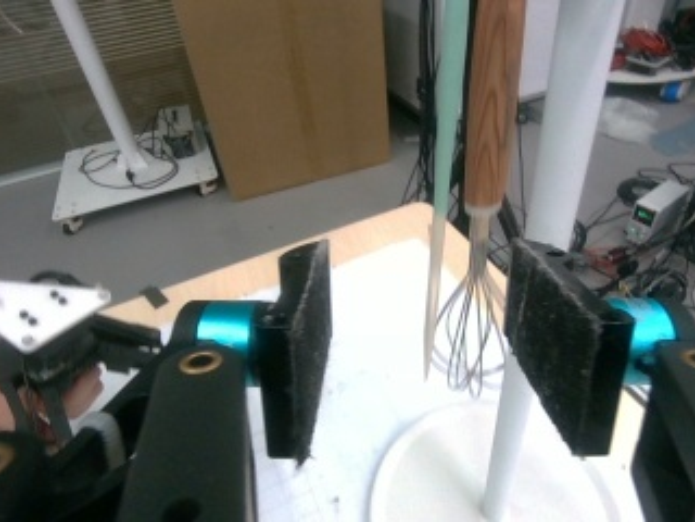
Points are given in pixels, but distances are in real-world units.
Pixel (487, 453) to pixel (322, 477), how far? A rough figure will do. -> 15 cm
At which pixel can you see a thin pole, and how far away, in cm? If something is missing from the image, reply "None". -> (550, 164), 17 cm
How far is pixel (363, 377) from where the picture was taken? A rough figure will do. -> 52 cm
